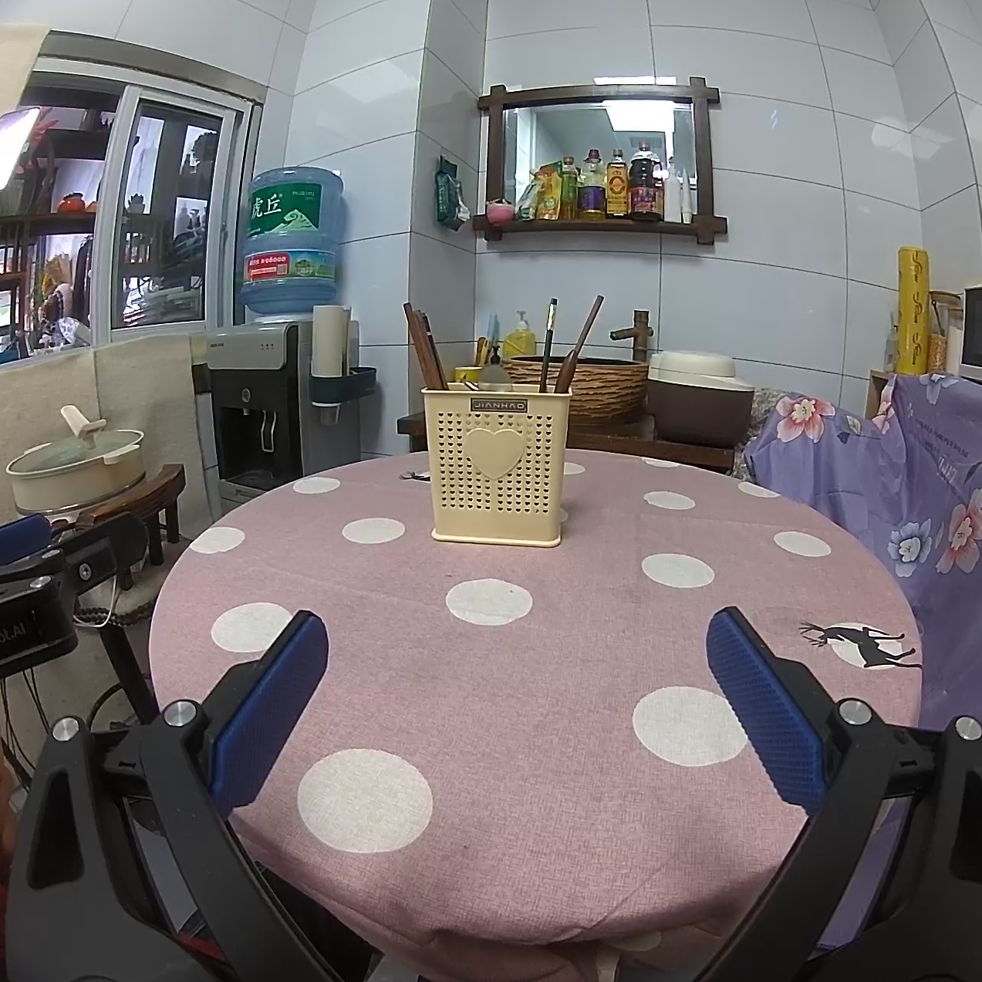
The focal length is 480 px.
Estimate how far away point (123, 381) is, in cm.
82.2
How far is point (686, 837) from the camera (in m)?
0.166
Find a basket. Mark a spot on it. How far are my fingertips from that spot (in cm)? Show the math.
Where the fingertips would meet: at (520, 608), depth ~ 12.9 cm
Basket: at (493, 447), depth ~ 45.4 cm
Ahead = object depth - fingertip depth = 45.4 - 12.9 = 32.5 cm
Right of the fingertips ~ -2.4 cm
Down from the fingertips ~ -6.5 cm
Straight-line distance = sqrt(ahead**2 + right**2 + down**2) = sqrt(32.5**2 + (-2.4)**2 + (-6.5)**2) = 33.2 cm
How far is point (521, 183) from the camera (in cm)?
134.2
